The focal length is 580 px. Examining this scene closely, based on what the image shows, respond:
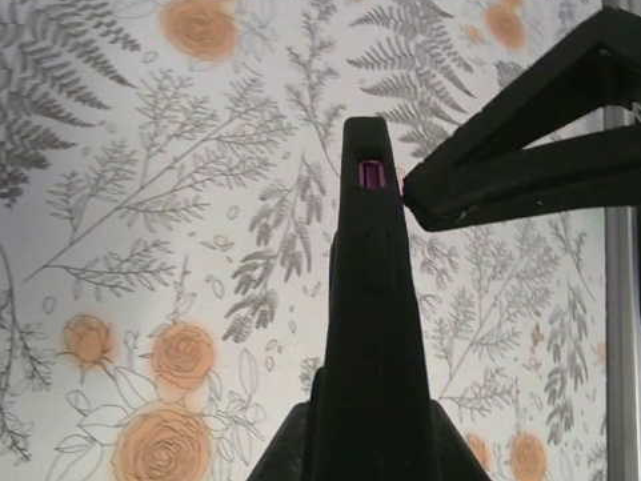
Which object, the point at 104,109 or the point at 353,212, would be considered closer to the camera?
the point at 353,212

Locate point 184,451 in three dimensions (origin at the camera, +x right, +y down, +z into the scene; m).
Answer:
(-0.056, 0.087, 0.245)

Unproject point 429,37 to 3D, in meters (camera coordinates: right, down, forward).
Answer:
(0.077, -0.142, 0.395)

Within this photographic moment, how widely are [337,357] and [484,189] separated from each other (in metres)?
0.064

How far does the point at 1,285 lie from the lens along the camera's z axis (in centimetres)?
23.4

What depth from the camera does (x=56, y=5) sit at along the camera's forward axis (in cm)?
28.0

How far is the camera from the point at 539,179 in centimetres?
11.3

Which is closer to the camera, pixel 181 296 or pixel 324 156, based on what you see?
pixel 181 296

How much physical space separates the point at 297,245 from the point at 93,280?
9.8 centimetres

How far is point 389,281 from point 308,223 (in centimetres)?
22.5

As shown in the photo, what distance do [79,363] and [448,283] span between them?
0.653ft

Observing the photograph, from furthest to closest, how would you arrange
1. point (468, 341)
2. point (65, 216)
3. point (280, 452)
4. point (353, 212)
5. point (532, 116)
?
1. point (468, 341)
2. point (65, 216)
3. point (532, 116)
4. point (353, 212)
5. point (280, 452)

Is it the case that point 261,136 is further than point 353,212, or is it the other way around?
point 261,136

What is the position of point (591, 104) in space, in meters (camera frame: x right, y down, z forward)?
(0.069, -0.035, 0.142)

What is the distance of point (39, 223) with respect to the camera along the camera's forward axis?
0.810ft

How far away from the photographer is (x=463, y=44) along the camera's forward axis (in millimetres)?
410

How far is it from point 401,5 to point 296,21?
0.298 ft

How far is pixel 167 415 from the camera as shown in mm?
246

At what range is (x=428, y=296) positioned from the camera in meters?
0.327

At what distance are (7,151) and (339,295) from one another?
0.223 m

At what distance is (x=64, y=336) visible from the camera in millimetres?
238

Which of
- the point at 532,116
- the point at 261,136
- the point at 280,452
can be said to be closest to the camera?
the point at 280,452

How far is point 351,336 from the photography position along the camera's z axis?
0.230ft
